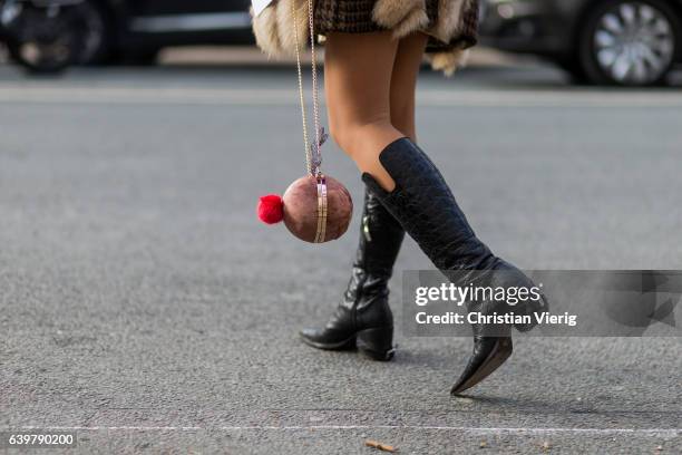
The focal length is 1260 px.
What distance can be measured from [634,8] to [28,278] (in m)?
7.34

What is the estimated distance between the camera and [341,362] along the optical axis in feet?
12.0

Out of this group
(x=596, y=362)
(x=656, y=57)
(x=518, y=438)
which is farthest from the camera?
(x=656, y=57)

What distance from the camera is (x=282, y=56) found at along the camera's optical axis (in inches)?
135

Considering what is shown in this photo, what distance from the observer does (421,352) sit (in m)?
3.80

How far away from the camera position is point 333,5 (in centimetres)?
307

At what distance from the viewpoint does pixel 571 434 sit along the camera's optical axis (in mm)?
3072

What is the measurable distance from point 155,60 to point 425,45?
32.8ft

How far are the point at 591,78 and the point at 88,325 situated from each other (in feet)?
24.9

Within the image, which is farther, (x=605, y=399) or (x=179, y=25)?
(x=179, y=25)

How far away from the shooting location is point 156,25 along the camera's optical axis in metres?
11.8

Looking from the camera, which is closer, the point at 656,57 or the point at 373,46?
the point at 373,46

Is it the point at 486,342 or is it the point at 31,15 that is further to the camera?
the point at 31,15

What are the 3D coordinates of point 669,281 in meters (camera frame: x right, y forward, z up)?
(1.10, 4.21, -0.18)

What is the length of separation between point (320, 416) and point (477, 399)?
444 millimetres

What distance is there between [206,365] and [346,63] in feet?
3.31

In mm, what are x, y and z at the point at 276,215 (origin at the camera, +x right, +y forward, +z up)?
(-161, 3162, 29)

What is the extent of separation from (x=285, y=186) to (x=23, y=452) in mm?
3746

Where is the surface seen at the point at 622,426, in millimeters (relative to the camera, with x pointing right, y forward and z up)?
(702, 3133, -496)

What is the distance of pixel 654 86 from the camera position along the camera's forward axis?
35.4 feet

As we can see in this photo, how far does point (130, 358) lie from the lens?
12.0 feet

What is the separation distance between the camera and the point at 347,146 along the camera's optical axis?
3.27 metres

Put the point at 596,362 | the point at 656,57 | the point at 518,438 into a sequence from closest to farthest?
the point at 518,438
the point at 596,362
the point at 656,57
